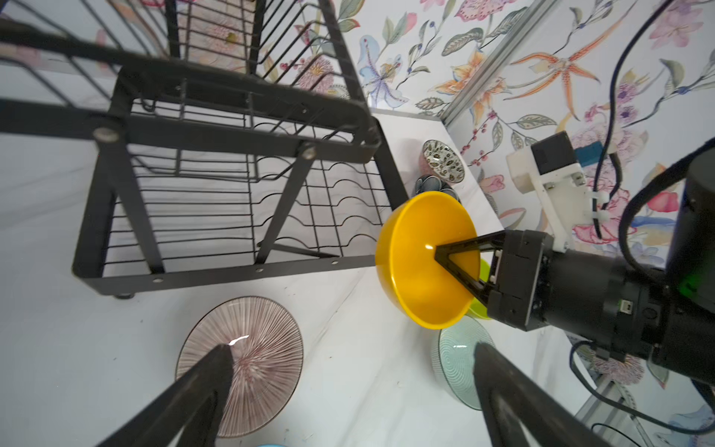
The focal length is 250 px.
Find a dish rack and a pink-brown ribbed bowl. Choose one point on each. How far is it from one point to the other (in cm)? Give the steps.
Dish rack: at (239, 89), depth: about 11.7 cm
Pink-brown ribbed bowl: at (249, 323), depth: about 28.6 cm
Difference across the image: about 18.1 cm
Depth difference = 28.6 - 11.7 = 16.9 cm
Distance = sqrt(difference across the image^2 + depth difference^2) = sqrt(18.1^2 + 16.9^2) = 24.8 cm
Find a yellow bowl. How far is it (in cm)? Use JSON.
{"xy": [430, 221], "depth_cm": 26.1}
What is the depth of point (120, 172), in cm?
13.4
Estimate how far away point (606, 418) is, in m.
0.490
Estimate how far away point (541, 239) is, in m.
0.175
